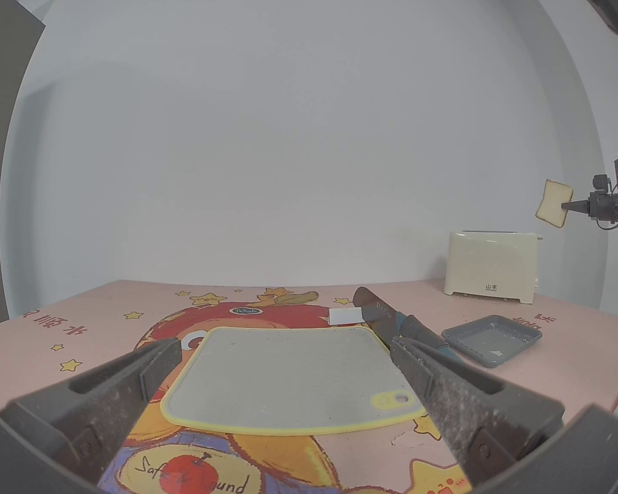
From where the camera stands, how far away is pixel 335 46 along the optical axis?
563 mm

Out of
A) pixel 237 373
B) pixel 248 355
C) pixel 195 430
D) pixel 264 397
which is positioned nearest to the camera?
pixel 195 430

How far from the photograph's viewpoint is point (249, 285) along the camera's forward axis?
59.9cm

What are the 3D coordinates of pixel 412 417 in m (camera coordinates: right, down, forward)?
(0.098, 0.154, 0.169)

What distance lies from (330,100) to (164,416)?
0.76 meters

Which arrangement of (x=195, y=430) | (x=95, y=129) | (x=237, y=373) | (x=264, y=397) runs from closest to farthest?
(x=195, y=430) < (x=264, y=397) < (x=237, y=373) < (x=95, y=129)

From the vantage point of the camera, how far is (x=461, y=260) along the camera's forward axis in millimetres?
501

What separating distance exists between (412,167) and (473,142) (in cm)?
31.5

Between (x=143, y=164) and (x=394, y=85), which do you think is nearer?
(x=143, y=164)

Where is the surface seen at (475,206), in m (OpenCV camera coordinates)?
(0.589, -0.131, 0.697)

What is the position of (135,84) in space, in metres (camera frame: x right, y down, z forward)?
(-0.544, -0.530, 0.475)

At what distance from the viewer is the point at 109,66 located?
441 millimetres

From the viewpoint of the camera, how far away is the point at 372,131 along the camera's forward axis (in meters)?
0.62

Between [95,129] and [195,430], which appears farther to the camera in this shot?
[95,129]

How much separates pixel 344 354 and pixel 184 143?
0.64m

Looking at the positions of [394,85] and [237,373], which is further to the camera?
[394,85]

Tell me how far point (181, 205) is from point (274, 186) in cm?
26.7

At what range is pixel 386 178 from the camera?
636mm

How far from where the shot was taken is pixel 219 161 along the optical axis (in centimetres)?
55.2

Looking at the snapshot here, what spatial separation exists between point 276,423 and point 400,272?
591 mm

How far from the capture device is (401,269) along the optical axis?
66.6 centimetres

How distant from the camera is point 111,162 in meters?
0.49

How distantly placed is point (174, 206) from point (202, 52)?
1.671 ft
